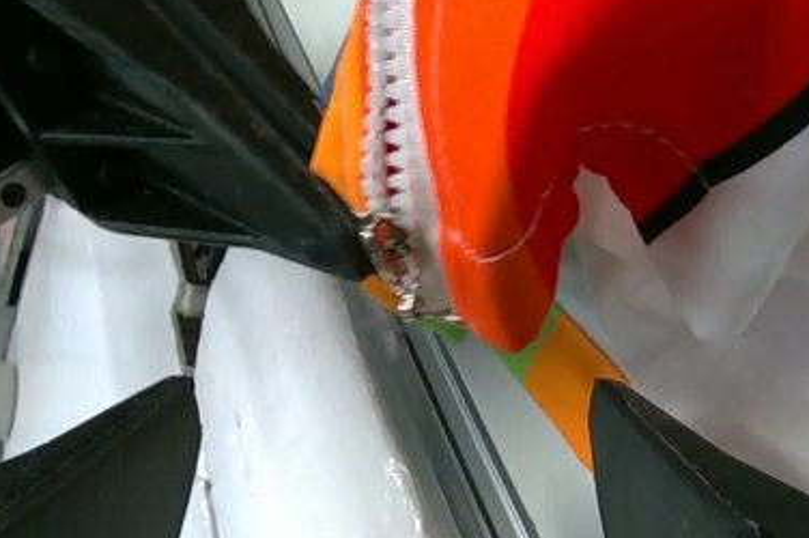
Looking down from my wrist, is the metal rail at (517, 534) off to my left?
No.
Where along the depth axis is the slider at (394, 263), counting from the camera? No need to be exact.
14 centimeters.
Range to the metal rail at (517, 534)? No need to be exact.
21 centimeters.
Gripper pointing at the slider at (394, 263) with under 1 centimeter of offset from its axis?
No.
